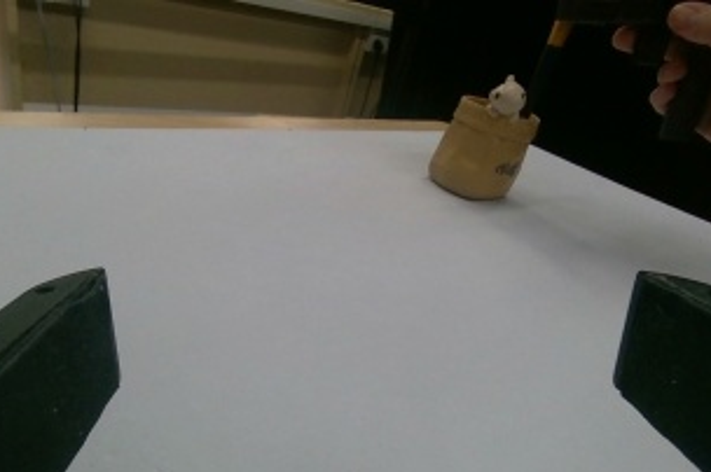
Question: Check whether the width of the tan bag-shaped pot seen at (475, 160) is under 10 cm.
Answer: yes

